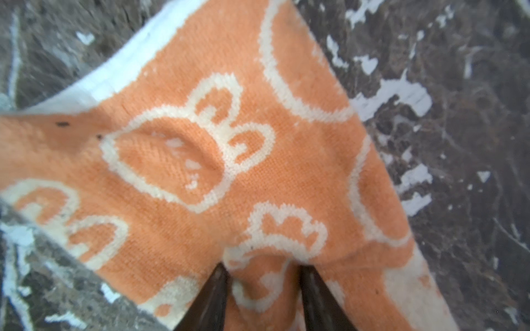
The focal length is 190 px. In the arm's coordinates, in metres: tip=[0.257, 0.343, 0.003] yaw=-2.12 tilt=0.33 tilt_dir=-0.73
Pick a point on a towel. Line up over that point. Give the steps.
Towel: pixel (203, 155)
Where the gripper would land: (261, 271)
Gap right in the image ≈ -0.025 m
Gap up in the image ≈ 0.056 m
Image right, in the arm's axes = (cos(yaw), sin(yaw)) = (cos(-2.12), sin(-2.12)) = (-0.522, -0.853)
Image up, in the arm's axes = (-sin(yaw), cos(yaw)) = (0.853, -0.522)
Move = gap right · image right + gap up · image up = -0.025 · (-0.522, -0.853) + 0.056 · (0.853, -0.522) = (0.061, -0.008) m
Target = tip + move = (0.257, 0.343) + (0.061, -0.008) = (0.318, 0.335) m
Distance to move = √(0.061² + (-0.008)²) = 0.062 m
Lined up before the move (within 0.02 m)? 0.062 ≥ 0.02, so no
